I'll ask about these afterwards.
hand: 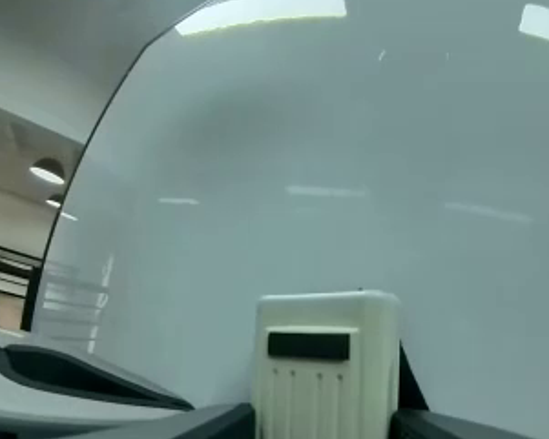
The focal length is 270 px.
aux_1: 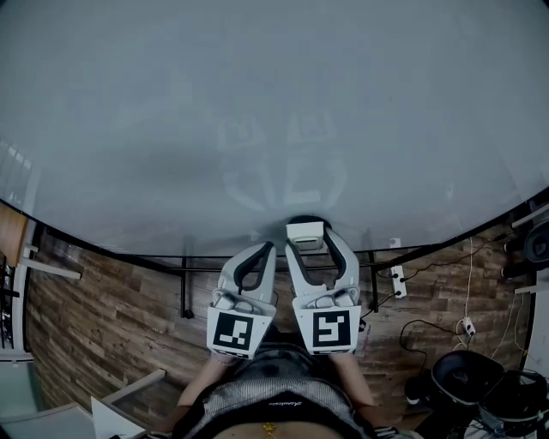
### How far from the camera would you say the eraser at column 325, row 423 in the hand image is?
2.8 inches.

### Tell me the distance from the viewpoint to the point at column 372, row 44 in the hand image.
8.2 inches.

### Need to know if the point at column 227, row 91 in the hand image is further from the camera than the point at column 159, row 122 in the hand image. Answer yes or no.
No.

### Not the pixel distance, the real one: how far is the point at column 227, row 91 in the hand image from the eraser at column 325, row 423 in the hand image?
12.3 inches.

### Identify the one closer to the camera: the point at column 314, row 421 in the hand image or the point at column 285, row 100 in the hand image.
The point at column 314, row 421 in the hand image.

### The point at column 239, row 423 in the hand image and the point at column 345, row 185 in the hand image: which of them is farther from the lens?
The point at column 345, row 185 in the hand image.

